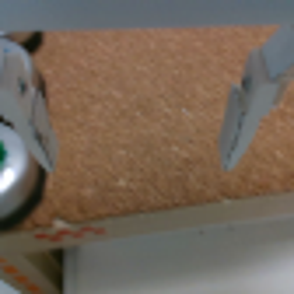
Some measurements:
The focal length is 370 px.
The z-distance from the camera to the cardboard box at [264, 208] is 27 cm.
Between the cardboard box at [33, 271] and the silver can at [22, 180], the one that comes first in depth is the silver can.
